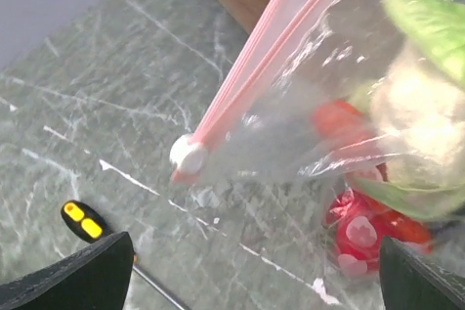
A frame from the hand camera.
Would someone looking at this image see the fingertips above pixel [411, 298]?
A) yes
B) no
A)
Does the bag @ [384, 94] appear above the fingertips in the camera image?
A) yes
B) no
A)
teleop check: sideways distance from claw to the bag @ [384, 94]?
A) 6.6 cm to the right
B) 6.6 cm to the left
A)
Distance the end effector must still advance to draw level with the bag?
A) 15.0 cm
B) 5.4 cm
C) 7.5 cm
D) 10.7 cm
D)
